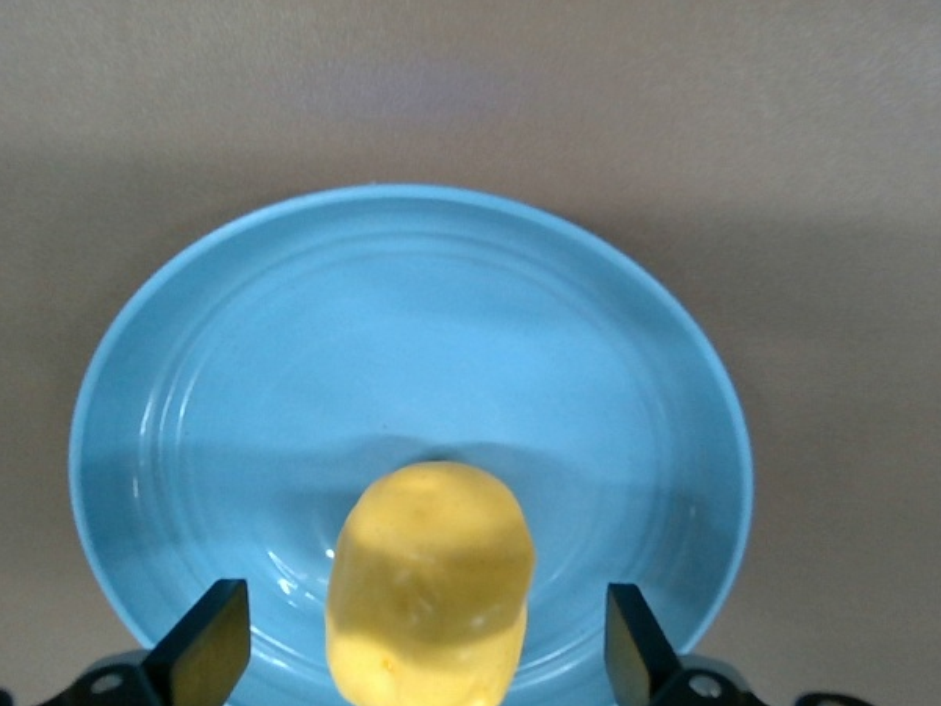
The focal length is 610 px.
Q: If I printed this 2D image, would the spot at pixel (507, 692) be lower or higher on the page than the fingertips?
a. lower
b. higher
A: a. lower
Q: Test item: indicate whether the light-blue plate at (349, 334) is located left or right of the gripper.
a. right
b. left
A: b. left
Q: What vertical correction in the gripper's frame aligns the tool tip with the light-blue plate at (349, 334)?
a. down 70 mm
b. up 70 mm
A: b. up 70 mm
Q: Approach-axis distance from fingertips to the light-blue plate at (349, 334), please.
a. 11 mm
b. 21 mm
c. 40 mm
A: b. 21 mm
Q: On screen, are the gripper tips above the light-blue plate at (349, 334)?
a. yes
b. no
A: b. no
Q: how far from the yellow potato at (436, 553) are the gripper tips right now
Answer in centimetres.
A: 1.4 cm
